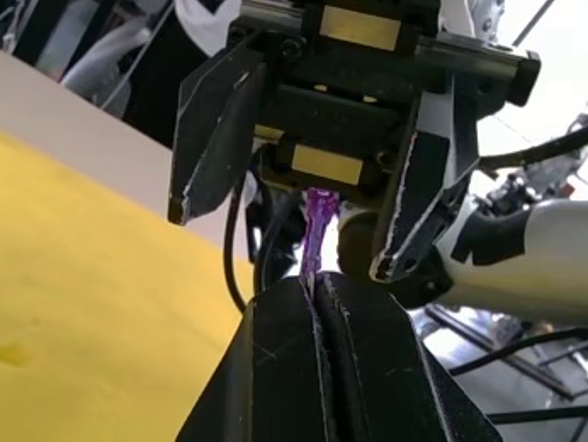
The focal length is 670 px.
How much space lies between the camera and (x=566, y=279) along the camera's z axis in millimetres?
350

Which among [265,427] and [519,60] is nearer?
[265,427]

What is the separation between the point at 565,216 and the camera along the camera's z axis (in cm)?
36.1

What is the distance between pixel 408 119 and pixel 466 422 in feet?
0.40

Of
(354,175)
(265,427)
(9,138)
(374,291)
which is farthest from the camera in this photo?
(9,138)

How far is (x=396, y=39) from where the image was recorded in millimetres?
170

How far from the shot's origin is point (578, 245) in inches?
13.73

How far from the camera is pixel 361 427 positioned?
0.06 m

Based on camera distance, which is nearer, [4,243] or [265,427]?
[265,427]

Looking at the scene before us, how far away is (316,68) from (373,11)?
20 millimetres

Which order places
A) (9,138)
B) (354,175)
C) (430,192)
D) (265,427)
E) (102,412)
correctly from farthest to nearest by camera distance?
(9,138) > (102,412) > (354,175) > (430,192) > (265,427)

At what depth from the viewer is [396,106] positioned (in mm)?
176

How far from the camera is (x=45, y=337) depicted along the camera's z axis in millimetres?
333

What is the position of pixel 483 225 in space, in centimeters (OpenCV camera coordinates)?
(10.4, 0.3, 38.0)

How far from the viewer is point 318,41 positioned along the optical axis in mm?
172

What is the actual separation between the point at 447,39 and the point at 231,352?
0.12m

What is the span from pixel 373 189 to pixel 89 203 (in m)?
0.35

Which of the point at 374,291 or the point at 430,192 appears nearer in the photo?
the point at 374,291

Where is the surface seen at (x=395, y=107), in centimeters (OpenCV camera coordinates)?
(2.6, -2.9, 17.6)

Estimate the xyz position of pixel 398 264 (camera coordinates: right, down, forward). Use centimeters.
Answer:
(1.9, 0.8, 12.3)

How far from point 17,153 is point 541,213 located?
364mm

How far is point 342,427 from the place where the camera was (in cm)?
6.5

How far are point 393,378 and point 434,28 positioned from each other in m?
0.12
